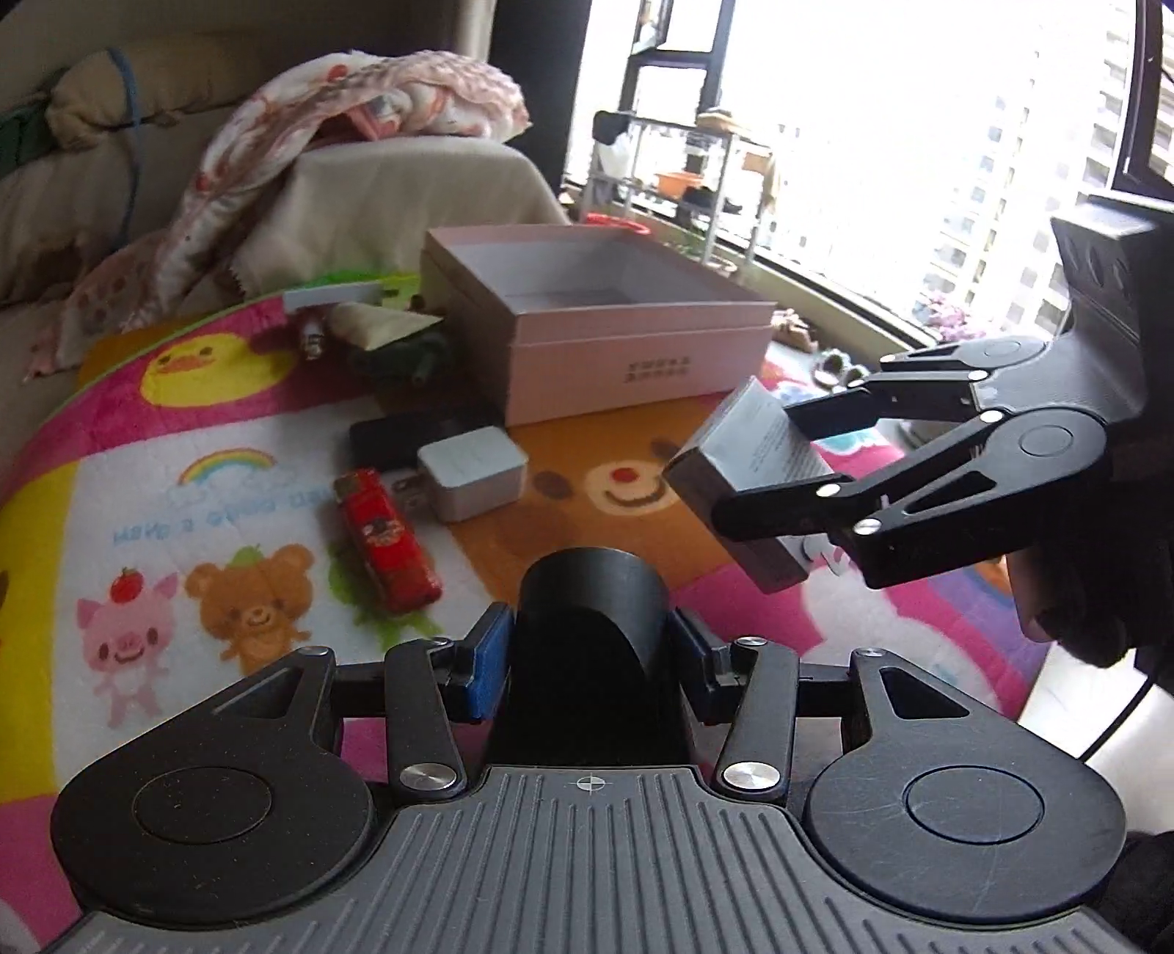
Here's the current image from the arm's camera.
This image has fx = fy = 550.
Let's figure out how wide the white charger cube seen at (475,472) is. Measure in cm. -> Roughly 4.6 cm.
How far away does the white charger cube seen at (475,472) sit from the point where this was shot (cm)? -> Roughly 23.8 cm.
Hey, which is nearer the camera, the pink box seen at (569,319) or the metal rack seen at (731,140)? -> The pink box.
